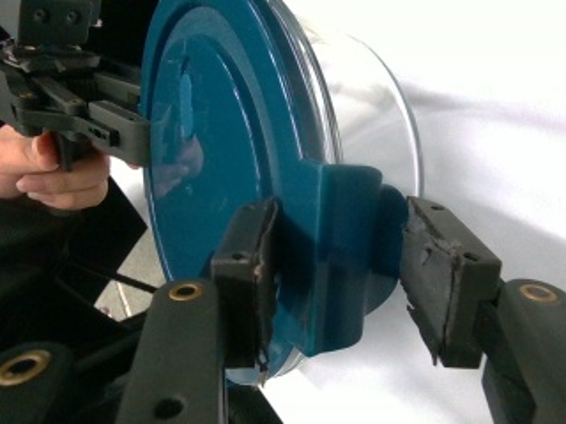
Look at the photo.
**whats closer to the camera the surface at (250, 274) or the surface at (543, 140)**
The surface at (250, 274)

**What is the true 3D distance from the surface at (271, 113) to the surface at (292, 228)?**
1 inch

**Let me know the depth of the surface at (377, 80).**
9 inches

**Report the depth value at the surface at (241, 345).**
3 inches

